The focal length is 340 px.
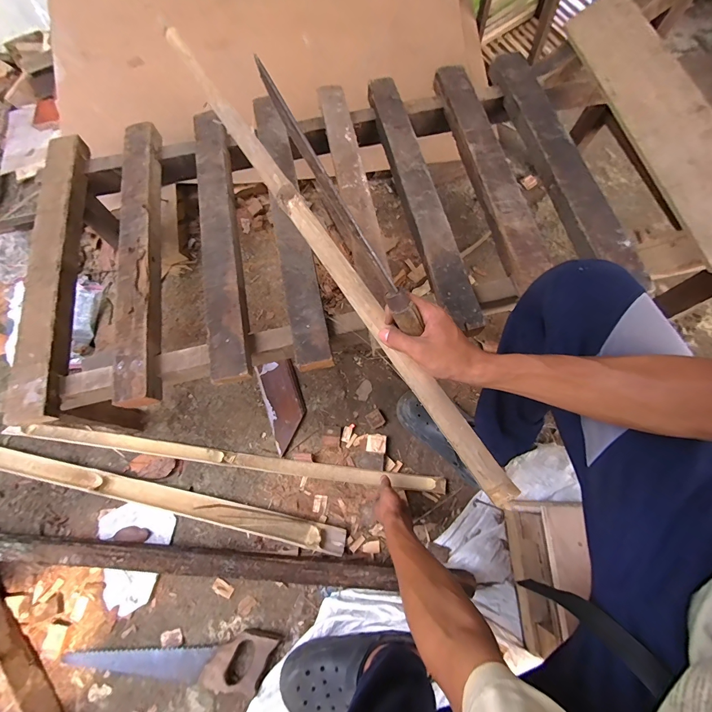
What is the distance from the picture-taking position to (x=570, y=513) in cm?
50.9

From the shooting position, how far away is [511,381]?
36.6 cm

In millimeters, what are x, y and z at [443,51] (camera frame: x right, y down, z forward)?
(275, -959, 1055)

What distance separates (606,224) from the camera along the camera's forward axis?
58.8cm

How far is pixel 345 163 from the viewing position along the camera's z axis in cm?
66.1

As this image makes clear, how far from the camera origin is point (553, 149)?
65.3 centimetres

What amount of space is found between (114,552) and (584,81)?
141.5cm

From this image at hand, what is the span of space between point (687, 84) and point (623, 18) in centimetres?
19.9

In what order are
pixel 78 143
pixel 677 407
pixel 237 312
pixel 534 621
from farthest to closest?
pixel 78 143, pixel 534 621, pixel 237 312, pixel 677 407

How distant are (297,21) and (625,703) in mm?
1569

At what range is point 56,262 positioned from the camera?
24.26 inches

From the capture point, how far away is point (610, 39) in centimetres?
63.7

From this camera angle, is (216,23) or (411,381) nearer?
(411,381)

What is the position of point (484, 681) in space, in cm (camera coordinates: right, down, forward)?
(10.7, 26.9, 27.8)

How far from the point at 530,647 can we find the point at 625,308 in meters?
0.667

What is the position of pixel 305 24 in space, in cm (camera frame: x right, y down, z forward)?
(-15.4, -101.0, 102.1)

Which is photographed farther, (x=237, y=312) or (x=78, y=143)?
(x=78, y=143)

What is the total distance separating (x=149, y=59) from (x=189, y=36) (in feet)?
0.451

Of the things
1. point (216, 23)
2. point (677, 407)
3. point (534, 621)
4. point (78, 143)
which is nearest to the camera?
point (677, 407)

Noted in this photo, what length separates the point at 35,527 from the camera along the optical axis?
765 millimetres

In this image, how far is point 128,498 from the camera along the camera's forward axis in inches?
30.12

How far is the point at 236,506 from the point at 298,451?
0.179 m

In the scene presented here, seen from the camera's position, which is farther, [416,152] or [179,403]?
[179,403]
